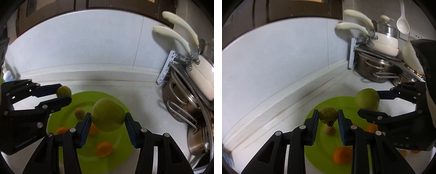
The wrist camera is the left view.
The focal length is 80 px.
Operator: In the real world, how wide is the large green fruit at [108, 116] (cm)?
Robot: 4.7cm
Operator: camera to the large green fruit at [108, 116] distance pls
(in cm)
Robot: 9.5cm
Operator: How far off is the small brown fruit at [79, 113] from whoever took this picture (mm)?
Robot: 188mm
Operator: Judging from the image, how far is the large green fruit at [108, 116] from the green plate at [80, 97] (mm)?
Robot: 159mm
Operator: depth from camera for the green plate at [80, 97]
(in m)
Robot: 0.230m
